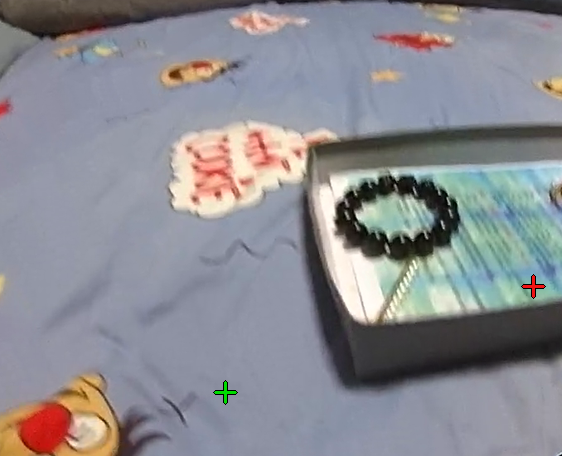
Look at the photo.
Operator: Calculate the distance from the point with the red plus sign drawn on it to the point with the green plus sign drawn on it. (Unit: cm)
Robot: 17.8
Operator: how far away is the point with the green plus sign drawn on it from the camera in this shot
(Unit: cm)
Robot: 22.3
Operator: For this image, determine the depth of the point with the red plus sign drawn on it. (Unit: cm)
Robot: 26.2
